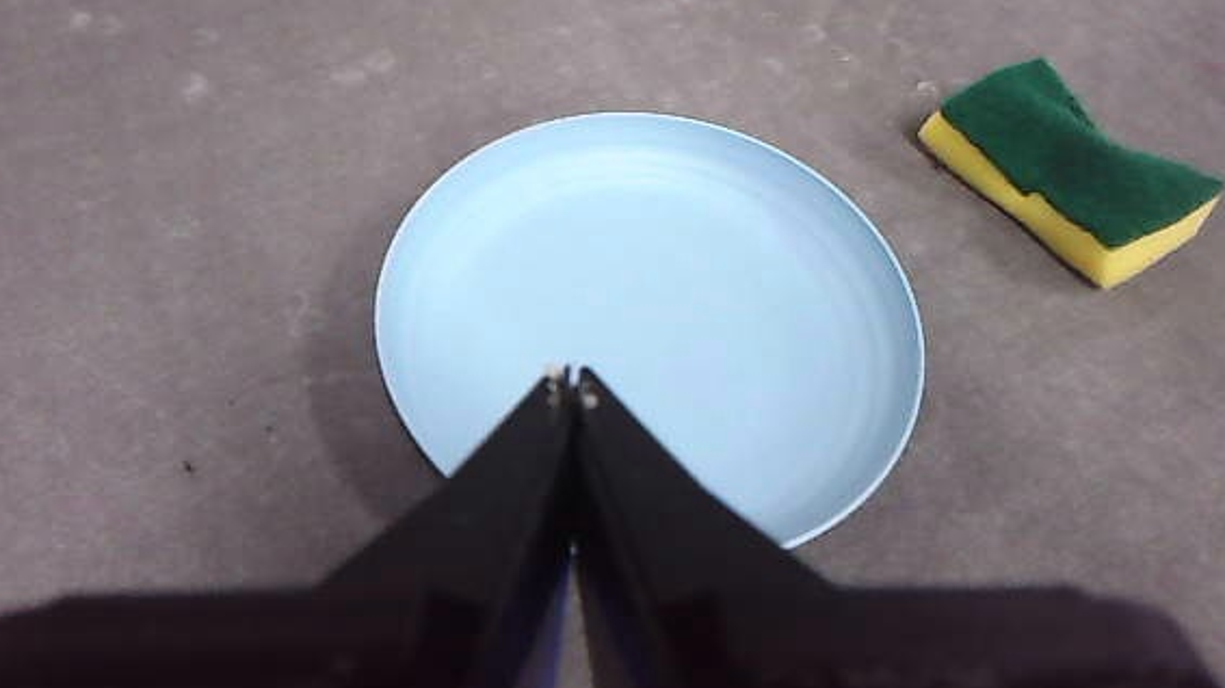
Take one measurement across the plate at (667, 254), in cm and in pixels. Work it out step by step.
Physical size ≈ 20.3 cm
Edges: (385, 256), (921, 372)
Apparent size = sqrt((921 - 385)^2 + (372 - 256)^2) = 548 px
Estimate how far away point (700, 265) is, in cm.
40.5
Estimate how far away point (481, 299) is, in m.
0.387
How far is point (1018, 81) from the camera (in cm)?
44.6
